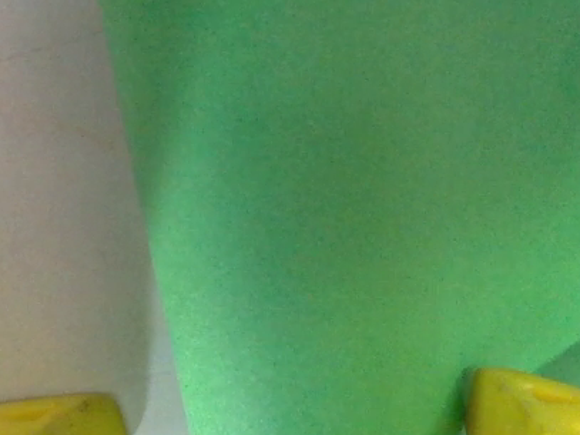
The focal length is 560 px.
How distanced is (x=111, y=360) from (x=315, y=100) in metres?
0.050

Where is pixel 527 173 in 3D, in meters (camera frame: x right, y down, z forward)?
(0.042, -0.008, 0.100)

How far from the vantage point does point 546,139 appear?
99mm

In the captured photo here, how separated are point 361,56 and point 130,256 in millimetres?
45

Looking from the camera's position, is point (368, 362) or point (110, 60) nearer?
point (110, 60)

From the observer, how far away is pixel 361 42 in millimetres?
81

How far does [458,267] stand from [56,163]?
6.8cm

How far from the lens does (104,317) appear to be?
3.29 inches

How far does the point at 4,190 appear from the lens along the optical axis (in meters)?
0.073

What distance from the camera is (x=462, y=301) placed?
0.103 metres

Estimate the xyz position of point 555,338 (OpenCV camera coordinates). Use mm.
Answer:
(54, 24, 117)

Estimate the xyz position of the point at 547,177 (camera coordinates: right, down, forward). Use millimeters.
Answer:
(46, -7, 102)

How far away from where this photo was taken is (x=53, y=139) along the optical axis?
0.073 metres

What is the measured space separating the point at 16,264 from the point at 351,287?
0.051 m

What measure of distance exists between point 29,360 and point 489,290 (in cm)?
7.9

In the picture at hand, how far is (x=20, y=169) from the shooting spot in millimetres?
73

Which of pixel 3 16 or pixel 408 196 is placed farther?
pixel 408 196

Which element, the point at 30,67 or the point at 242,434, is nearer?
the point at 30,67

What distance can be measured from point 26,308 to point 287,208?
40 mm

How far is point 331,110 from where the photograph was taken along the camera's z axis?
0.270ft

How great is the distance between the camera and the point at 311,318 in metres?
0.092
